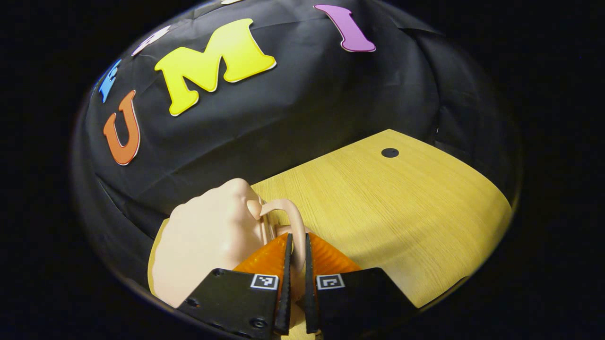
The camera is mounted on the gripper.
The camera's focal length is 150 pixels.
Prompt: how far away is the spot at pixel <199, 252> from the camera in this shot
A) 5.6 centimeters B) 1.4 centimeters C) 11.3 centimeters D) 2.8 centimeters
Response: C)

Prompt: what depth is the spot at pixel <248, 177> at
A) 15.9 centimeters B) 26.9 centimeters C) 9.4 centimeters D) 45.6 centimeters
Response: D)

Prompt: What's farther from the viewpoint: the spot at pixel <372, 255> or the spot at pixel <363, 181>?
A) the spot at pixel <363, 181> B) the spot at pixel <372, 255>
Response: A)

